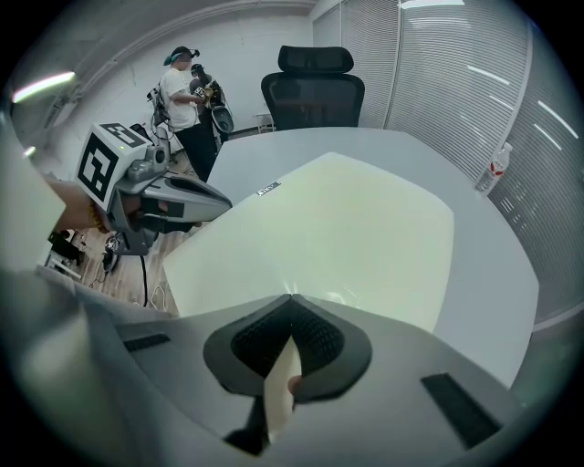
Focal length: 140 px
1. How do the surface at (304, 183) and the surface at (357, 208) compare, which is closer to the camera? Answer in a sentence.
The surface at (304, 183) and the surface at (357, 208) differ in depth, and the closer of them is the surface at (357, 208).
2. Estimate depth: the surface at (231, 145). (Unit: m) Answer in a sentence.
The estimated depth of the surface at (231, 145) from the camera is 0.439m.
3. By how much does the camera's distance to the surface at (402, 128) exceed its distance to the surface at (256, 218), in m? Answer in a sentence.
The depth gap between the surface at (256, 218) and the farther surface at (402, 128) is 0.748m.
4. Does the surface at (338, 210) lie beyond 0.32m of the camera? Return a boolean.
false
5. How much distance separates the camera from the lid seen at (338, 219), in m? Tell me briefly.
The scene depth at the lid seen at (338, 219) is 0.148m.
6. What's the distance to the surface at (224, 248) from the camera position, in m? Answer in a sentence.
Relative to the camera, the surface at (224, 248) sits at a depth of 0.141m.
